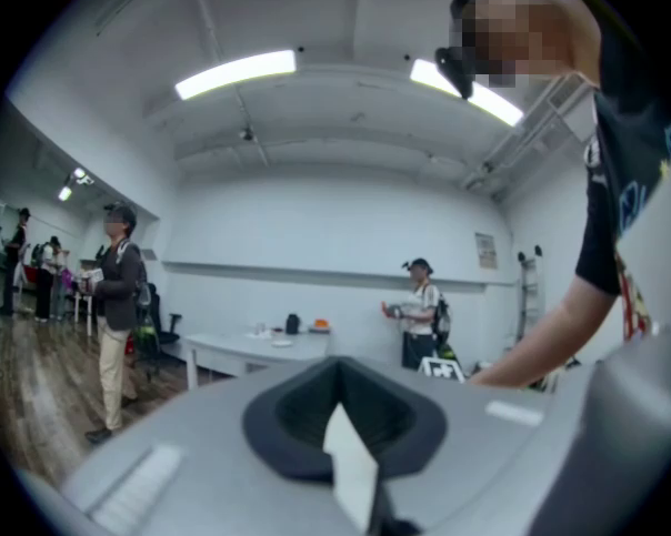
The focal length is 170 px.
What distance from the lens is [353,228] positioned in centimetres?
203.0

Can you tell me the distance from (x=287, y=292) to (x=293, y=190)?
137.1cm

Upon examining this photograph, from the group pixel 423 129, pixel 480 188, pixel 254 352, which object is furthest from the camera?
pixel 480 188

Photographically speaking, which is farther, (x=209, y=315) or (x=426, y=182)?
(x=426, y=182)

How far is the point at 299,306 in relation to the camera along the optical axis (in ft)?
6.360

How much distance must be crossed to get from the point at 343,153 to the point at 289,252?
1566mm

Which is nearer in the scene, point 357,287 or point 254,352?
point 254,352

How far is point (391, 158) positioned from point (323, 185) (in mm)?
1045

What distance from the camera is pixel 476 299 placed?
194.6 centimetres

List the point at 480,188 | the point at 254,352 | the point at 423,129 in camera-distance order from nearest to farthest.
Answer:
the point at 254,352 → the point at 423,129 → the point at 480,188

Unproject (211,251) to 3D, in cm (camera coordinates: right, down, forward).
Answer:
(-166.8, -23.4, 196.7)

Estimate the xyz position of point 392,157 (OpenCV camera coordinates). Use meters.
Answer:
(0.795, -1.571, 2.049)

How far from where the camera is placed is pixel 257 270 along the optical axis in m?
2.020

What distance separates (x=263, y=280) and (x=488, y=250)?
324.5 centimetres

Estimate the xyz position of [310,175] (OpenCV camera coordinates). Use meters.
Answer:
(-0.356, -1.310, 2.203)

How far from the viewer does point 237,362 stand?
1759 mm

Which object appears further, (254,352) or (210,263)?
(210,263)

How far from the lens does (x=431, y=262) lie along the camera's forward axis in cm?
195.0

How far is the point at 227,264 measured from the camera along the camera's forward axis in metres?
1.934

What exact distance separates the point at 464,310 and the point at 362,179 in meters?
2.323

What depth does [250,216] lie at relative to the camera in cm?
206.5

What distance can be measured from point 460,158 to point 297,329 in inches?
123.03

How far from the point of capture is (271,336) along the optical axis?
1377 mm
